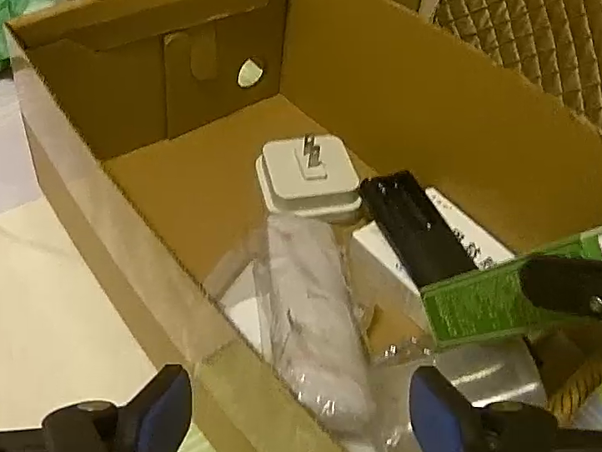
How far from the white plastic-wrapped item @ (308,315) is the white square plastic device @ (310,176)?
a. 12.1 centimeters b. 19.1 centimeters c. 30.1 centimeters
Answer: a. 12.1 centimeters
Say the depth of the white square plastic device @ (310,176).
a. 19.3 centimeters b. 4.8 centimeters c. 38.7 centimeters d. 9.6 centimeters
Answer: c. 38.7 centimeters
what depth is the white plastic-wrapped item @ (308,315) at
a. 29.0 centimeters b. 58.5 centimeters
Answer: a. 29.0 centimeters
